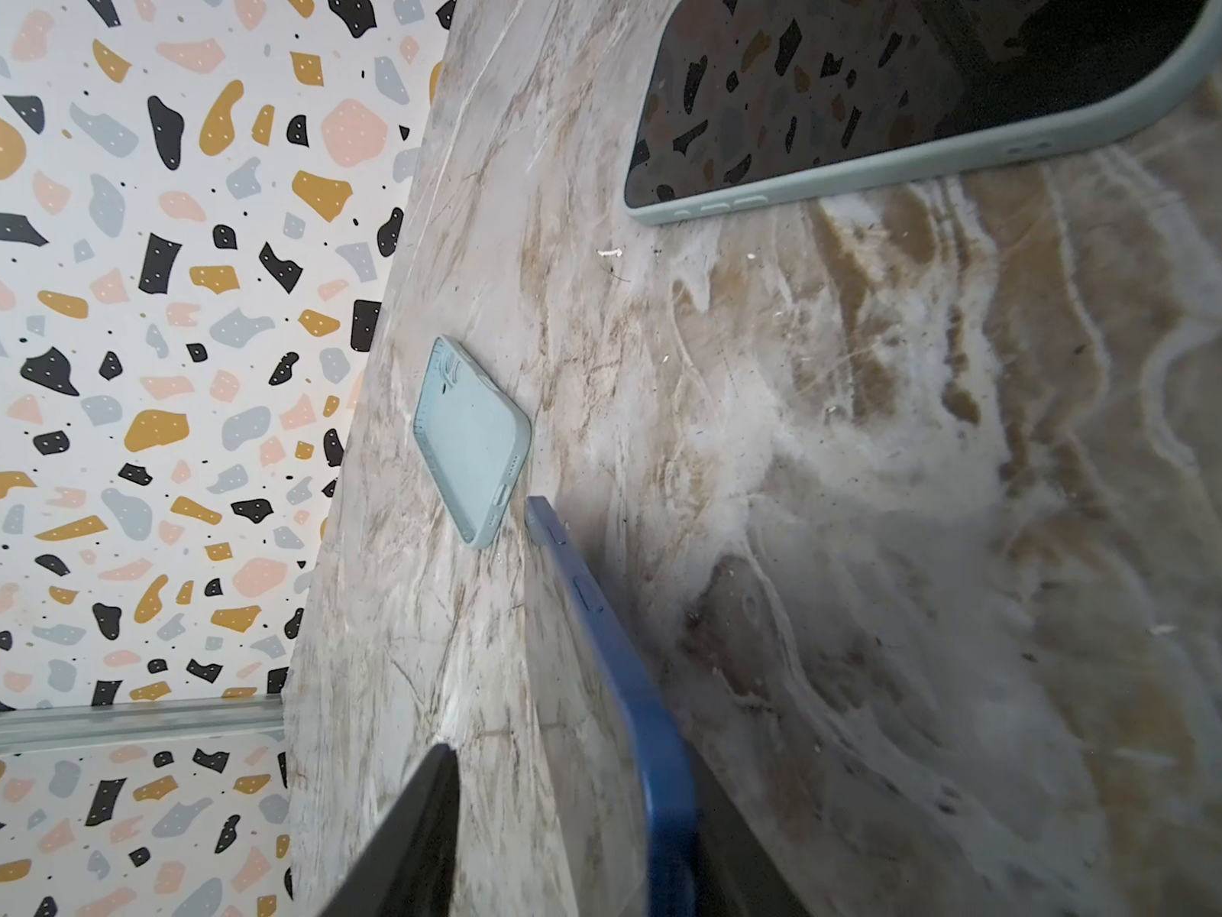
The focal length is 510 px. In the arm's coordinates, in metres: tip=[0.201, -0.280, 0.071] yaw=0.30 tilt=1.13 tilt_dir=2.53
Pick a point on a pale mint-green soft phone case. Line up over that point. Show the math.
Pale mint-green soft phone case: at (865, 177)
Where the gripper would land: (761, 738)
Offset right in the image ~ 0.053 m
Offset up in the image ~ 0.122 m
Image right, in the arm's axes = (cos(yaw), sin(yaw)) = (cos(0.30), sin(0.30)) = (0.955, 0.296)
Image up, in the arm's axes = (-sin(yaw), cos(yaw)) = (-0.296, 0.955)
Move = offset right * image right + offset up * image up = 0.053 * (0.955, 0.296) + 0.122 * (-0.296, 0.955) = (0.015, 0.132) m
Target = tip + move = (0.201, -0.280) + (0.015, 0.132) = (0.216, -0.148) m
Length of the move = sqrt(0.015**2 + 0.132**2) = 0.133 m
Already lined up (within 0.02 m)? 0.133 >= 0.02, so no
